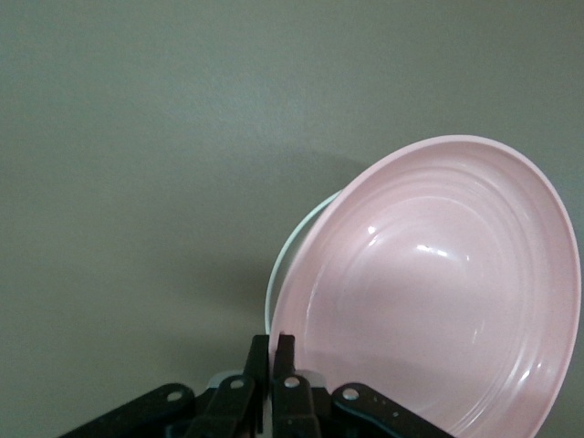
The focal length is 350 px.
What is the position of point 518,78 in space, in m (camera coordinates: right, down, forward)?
(0.161, -0.104, 0.251)

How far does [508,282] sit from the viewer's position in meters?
0.187

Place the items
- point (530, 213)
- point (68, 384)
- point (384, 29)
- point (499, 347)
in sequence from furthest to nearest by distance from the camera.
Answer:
point (68, 384) > point (384, 29) > point (499, 347) > point (530, 213)

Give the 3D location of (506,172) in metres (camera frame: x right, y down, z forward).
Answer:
(0.098, -0.024, 0.163)

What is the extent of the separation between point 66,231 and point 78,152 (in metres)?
0.059

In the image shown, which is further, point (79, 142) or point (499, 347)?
point (79, 142)

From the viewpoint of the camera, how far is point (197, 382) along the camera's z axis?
271 millimetres

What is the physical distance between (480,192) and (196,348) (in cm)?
22.2

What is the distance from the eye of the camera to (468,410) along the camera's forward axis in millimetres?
202

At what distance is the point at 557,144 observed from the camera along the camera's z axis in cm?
25.4

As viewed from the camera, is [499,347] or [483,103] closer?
[499,347]

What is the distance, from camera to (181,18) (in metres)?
0.251

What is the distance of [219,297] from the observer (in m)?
0.266

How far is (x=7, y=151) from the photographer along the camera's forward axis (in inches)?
10.24

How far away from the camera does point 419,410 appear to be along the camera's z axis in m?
0.192

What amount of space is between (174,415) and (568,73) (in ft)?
1.045

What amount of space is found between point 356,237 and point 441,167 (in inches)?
2.01

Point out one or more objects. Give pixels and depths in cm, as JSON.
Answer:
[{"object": "beige plate", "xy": [420, 283], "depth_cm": 17.7}]
